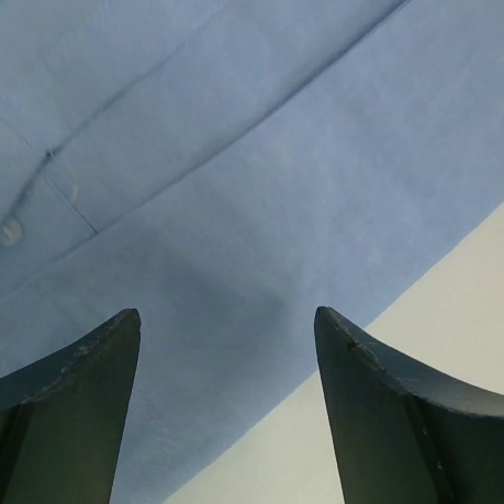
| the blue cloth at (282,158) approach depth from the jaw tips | 2.0 inches |
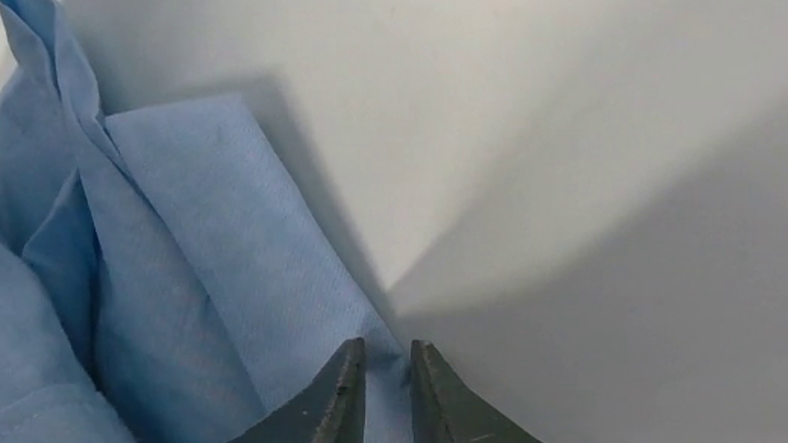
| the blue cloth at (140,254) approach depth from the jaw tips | 1.4 inches |
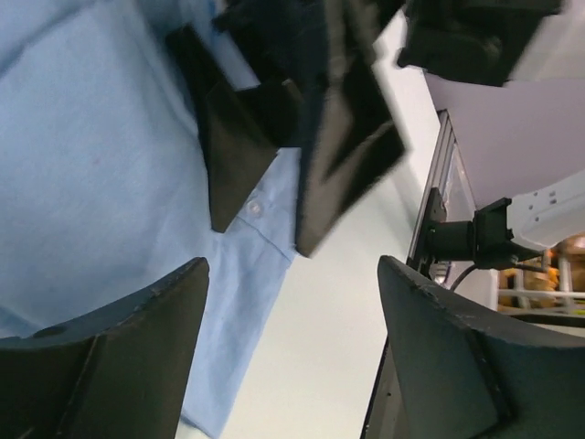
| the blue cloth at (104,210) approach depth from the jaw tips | 1.5 inches |
